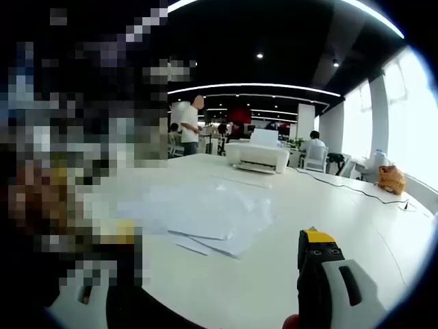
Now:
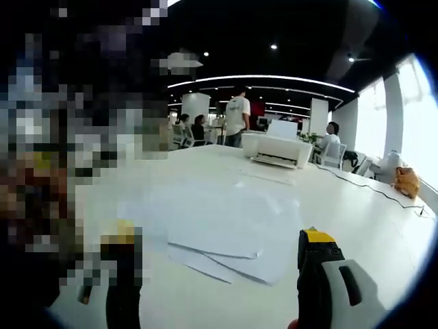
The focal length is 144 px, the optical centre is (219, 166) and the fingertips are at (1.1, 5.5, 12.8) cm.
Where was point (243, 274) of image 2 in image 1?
[217, 249]
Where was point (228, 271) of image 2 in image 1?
[206, 247]
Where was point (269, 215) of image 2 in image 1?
[243, 211]
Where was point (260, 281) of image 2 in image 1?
[229, 254]
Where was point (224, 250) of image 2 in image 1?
[203, 233]
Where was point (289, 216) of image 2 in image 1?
[260, 212]
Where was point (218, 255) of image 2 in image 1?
[198, 237]
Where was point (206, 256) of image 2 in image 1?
[189, 237]
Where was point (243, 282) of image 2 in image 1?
[216, 255]
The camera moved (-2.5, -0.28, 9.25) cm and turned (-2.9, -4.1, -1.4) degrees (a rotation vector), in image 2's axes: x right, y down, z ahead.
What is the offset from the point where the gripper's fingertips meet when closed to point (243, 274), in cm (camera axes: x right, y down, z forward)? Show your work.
Match in image 1: (217, 249)
Lens distortion: too large to triangulate
Estimated depth ≈ 15.6 cm
Right of the camera ≈ 3.4 cm
Down from the camera ≈ 14.9 cm
From the fingertips = (right, down, depth) − fingertips = (3.4, 14.9, 15.6) − (1.1, 5.5, 12.8) = (2.3, 9.4, 2.8) cm
Between the fingers? no
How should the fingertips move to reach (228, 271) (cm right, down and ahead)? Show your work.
Match in image 1: (206, 247)
Lens distortion: too large to triangulate
Estimated depth ≈ 16.2 cm
Right of the camera ≈ 1.3 cm
Down from the camera ≈ 14.6 cm
From the fingertips = (right, down, depth) − fingertips = (1.3, 14.6, 16.2) − (1.1, 5.5, 12.8) = (0.2, 9.1, 3.4) cm
Between the fingers? no
